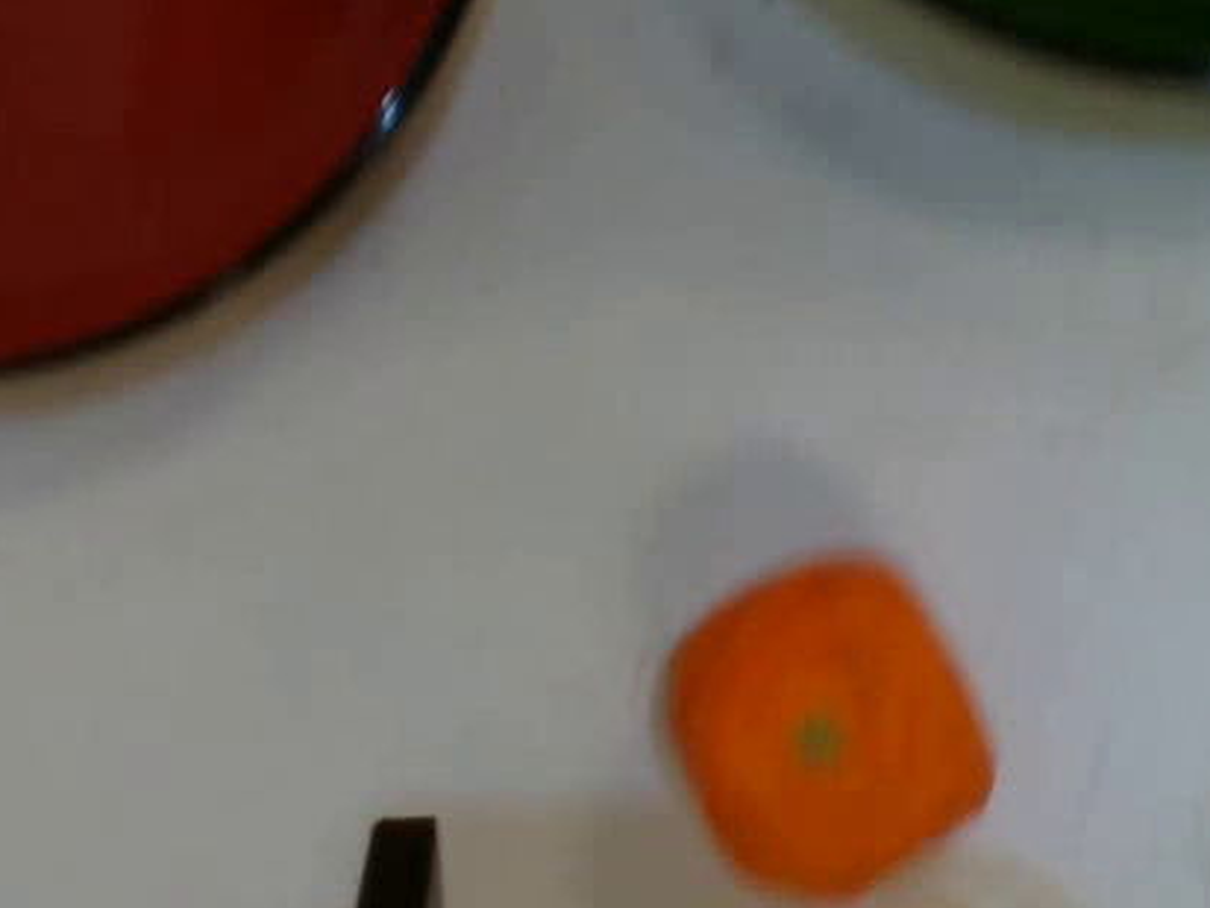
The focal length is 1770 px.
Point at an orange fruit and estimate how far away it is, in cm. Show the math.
Position in the image: (823, 715)
Opposite edges: (698, 792), (953, 665)
Apparent span = √((953 − 698)² + (792 − 665)²) = 285 px
True span ≈ 5.3 cm
Depth = focal length × true span / apparent span = 1770 × 5.3 / 285 = 32.9 cm
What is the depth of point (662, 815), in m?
0.363
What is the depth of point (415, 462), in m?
0.383
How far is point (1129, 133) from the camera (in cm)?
36.5
